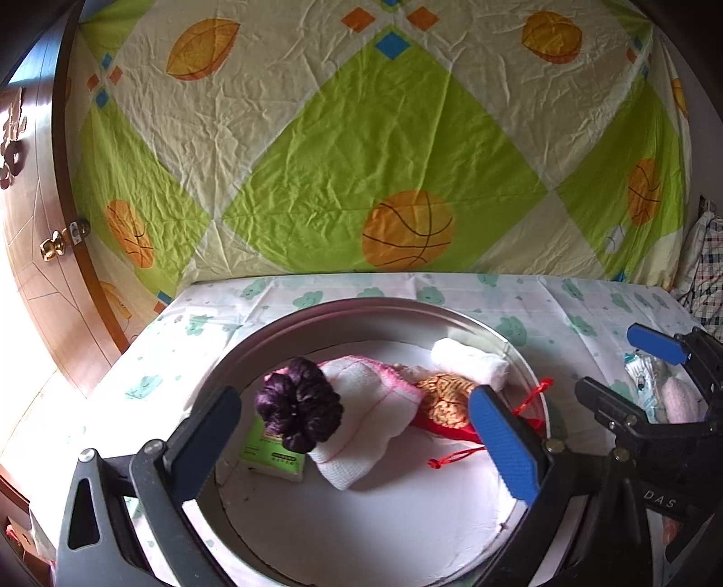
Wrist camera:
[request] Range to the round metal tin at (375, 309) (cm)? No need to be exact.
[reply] Approx. 29 centimetres.
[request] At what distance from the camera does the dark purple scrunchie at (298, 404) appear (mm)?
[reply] Approx. 164 millimetres.
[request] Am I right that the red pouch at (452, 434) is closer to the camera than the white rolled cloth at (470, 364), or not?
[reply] Yes.
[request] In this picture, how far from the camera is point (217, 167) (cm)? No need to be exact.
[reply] Approx. 35 centimetres.
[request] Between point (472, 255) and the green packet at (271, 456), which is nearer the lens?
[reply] The green packet at (271, 456).
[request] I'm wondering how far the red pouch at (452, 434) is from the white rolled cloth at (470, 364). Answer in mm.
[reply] Approx. 68 millimetres.
